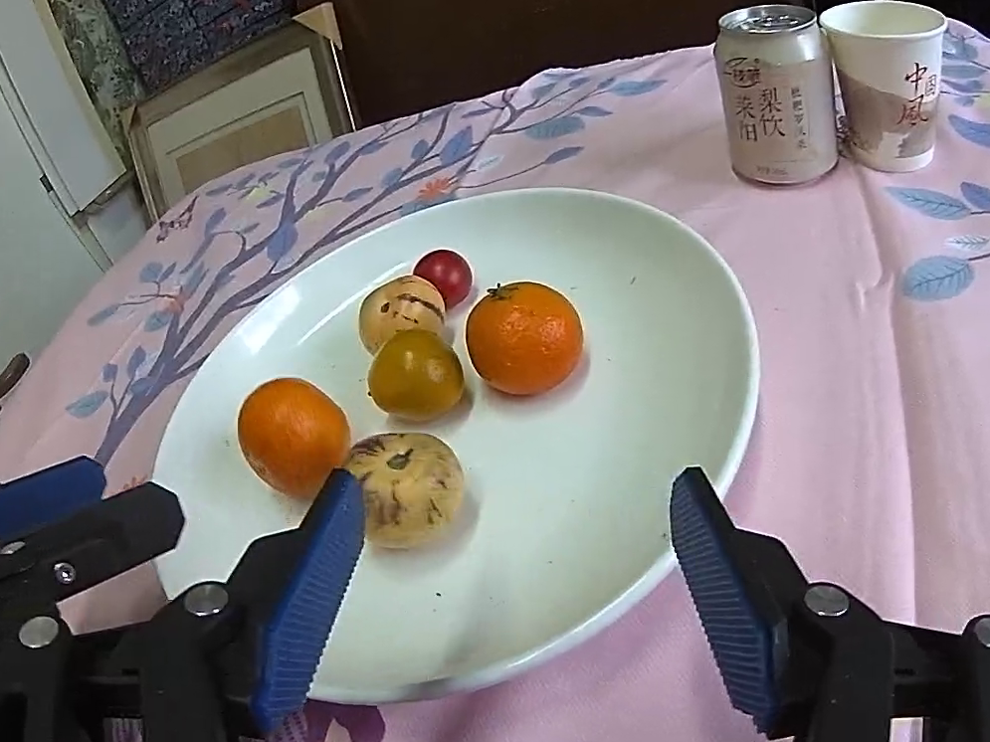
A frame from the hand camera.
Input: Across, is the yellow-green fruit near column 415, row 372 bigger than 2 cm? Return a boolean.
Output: True
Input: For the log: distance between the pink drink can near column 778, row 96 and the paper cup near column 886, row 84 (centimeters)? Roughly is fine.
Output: 6 cm
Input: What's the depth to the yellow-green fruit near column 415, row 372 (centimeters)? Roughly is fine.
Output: 23 cm
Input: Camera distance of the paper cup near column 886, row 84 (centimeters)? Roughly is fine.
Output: 25 cm
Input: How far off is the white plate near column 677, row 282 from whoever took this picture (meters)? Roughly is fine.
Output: 0.24 m
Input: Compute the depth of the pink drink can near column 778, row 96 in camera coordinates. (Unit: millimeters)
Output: 276 mm
